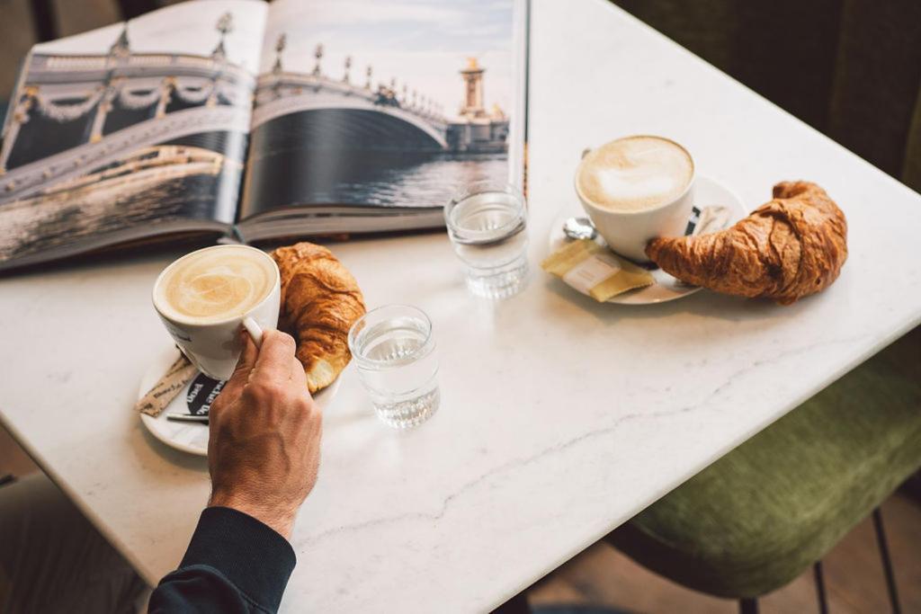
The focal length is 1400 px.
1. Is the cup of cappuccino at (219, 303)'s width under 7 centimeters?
No
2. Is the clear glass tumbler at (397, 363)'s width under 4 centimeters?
No
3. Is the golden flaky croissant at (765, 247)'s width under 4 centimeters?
No
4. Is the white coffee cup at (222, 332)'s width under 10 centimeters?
Yes
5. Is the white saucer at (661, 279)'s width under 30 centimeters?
Yes
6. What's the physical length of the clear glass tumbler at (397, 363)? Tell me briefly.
8.7 centimeters end to end.
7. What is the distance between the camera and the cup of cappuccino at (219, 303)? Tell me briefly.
I'd estimate 96.8 centimeters.
